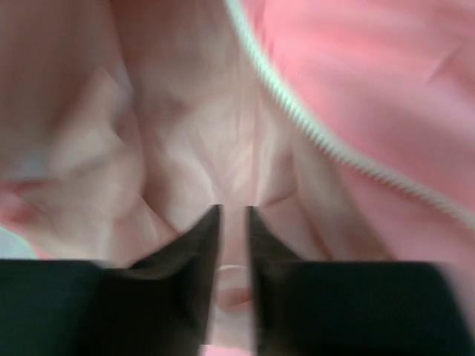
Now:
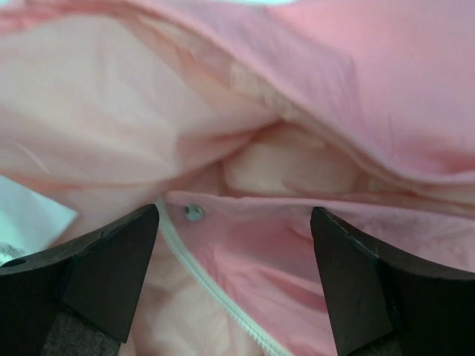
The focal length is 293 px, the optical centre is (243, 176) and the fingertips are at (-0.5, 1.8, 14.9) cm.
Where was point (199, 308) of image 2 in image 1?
[222, 129]
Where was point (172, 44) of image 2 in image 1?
out of view
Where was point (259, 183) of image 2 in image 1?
out of view
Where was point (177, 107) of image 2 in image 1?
out of view
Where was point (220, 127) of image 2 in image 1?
out of view
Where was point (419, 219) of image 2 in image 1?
out of view
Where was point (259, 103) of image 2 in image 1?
out of view
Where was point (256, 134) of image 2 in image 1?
out of view
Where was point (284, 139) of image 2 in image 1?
out of view
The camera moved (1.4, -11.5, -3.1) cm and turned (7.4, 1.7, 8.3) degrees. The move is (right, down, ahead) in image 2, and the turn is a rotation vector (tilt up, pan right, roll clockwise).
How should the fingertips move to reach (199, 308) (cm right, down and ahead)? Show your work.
Same point in image 1: (222, 129)
Lens distortion: small
Corrected for the turn = (222, 129) rotated by (-7.4, -1.7, -8.3) degrees = (210, 171)
Parallax in y = 171 - 308 = -137 px
Pixels from centre = 171 - 176 = -5 px
Depth = (focal length × move down - pixels from centre × move ahead) / parallax = (293 × (-11.5) - (-5) × (-3.1)) / (-137) = (-3369.5 - 15.5) / (-137) = -3385 / (-137) = 24.7 cm
Right of the camera = (x - centre x) × depth / focal length = (199 - 243) × 24.7 / 293 = -3.7 cm
Down from the camera = (y - centre y) × depth / focal length = (308 - 176) × 24.7 / 293 = 11.1 cm
Offset = (right, down, depth) - fingertips = (-3.7, 11.1, 24.7) - (-0.5, 1.8, 14.9) = (-3.2, 9.3, 9.8) cm
Between the fingers? no
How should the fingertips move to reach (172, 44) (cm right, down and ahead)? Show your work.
Same point in image 1: out of view, so can't triangulate
Depth ≈ 15.0 cm
Right of the camera ≈ -3.7 cm
Down from the camera ≈ -6.9 cm
Offset = (right, down, depth) - fingertips = (-3.7, -6.9, 15.0) - (-0.5, 1.8, 14.9) = (-3.2, -8.7, 0.1) cm
Between the fingers? no
